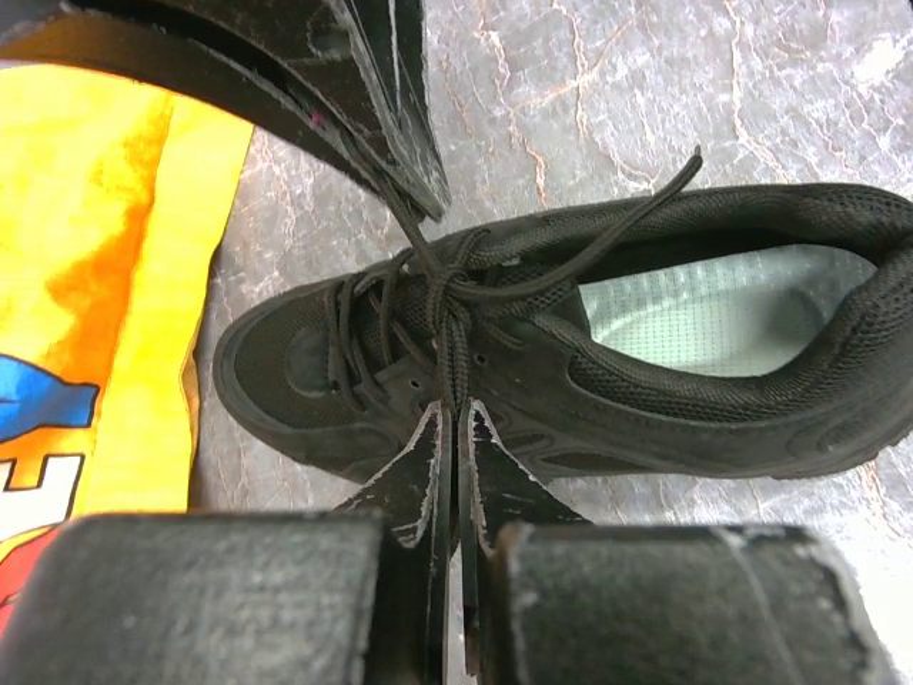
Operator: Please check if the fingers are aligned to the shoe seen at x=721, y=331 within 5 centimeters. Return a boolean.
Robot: false
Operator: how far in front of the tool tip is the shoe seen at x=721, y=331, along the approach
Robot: 4.4 centimeters
